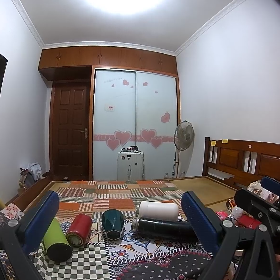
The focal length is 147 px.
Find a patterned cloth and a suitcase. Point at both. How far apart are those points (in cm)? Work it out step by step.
Patterned cloth: at (82, 270), depth ≈ 24.4 cm
Suitcase: at (131, 165), depth ≈ 203.6 cm
Offset in the image plane ≈ 24.6 cm
Depth offset = 203.6 - 24.4 = 179.2 cm
Straight-line distance = √(offset in the image plane² + depth offset²) = √(24.6² + 179.2²) = 180.9 cm
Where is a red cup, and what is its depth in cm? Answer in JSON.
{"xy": [79, 230], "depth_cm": 34.6}
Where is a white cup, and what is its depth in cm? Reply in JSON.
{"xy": [157, 210], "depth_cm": 43.7}
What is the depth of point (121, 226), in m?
0.395
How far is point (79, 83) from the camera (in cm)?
278.6
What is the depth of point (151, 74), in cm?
234.1
